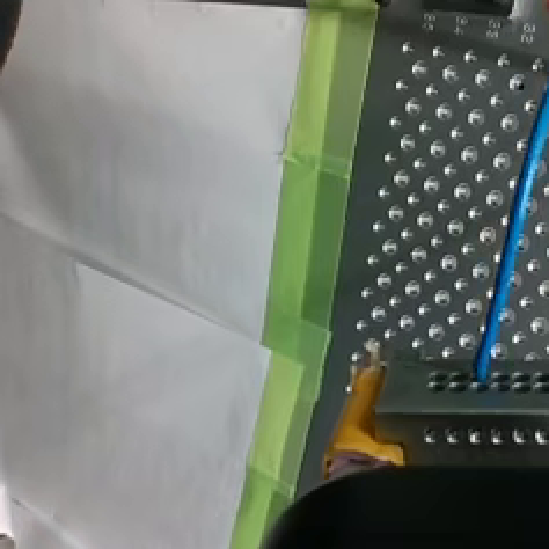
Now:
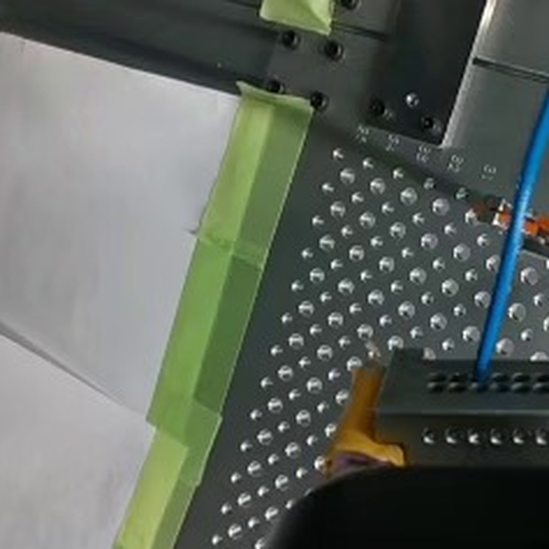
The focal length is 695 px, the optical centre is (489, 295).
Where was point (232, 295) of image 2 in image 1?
[324, 211]
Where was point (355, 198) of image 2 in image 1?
[430, 91]
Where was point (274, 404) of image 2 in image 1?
[377, 313]
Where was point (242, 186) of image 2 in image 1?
[318, 100]
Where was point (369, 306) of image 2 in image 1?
[456, 201]
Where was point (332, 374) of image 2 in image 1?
[428, 275]
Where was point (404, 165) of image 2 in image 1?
[475, 46]
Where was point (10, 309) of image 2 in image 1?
[126, 258]
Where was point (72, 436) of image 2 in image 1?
[197, 369]
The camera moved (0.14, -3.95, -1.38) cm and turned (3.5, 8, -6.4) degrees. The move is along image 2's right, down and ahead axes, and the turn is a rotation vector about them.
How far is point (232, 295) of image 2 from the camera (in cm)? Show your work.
Match in image 1: (324, 211)
Lens distortion: small
With the camera's turn undone = (324, 211) rotated by (-3.5, -8, 6.4) degrees = (228, 227)
Disparity in y = 227 - 295 = -68 px
Pixels from centre = 227 - 295 = -68 px
Depth = (focal length * move down - pixels from centre * move ahead) / disparity = (695 * (-3.95) - (-68) * (-1.38)) / (-68) = (-2745.25 - 93.84) / (-68) = -2839.09 / (-68) = 41.8 cm
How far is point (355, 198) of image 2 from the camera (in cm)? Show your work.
Match in image 1: (430, 91)
Lens distortion: small
With the camera's turn undone = (430, 91) rotated by (-3.5, -8, 6.4) degrees = (353, 122)
Disparity in y = 122 - 198 = -76 px
Pixels from centre = 122 - 295 = -173 px
Depth = (focal length * move down - pixels from centre * move ahead) / disparity = (695 * (-3.95) - (-173) * (-1.38)) / (-76) = (-2745.25 - 238.74) / (-76) = -2983.99 / (-76) = 39.3 cm
